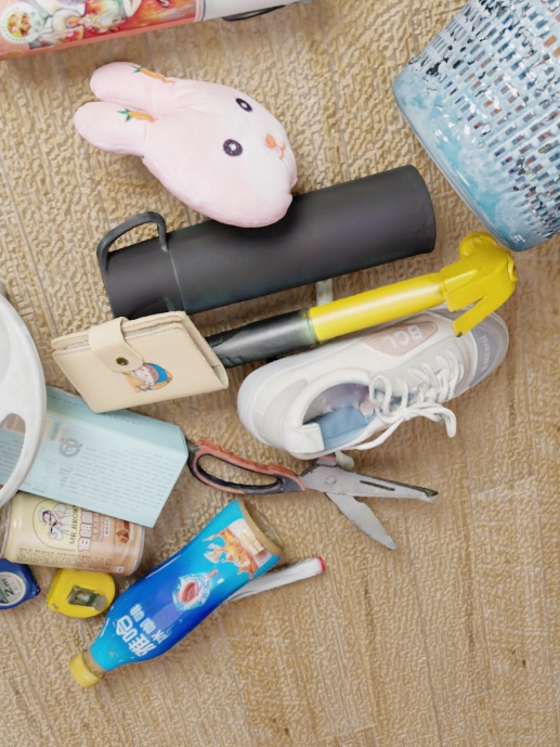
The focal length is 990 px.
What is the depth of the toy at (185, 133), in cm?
68.0
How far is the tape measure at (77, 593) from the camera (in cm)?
88.0
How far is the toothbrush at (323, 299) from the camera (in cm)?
82.2
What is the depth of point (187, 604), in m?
0.840
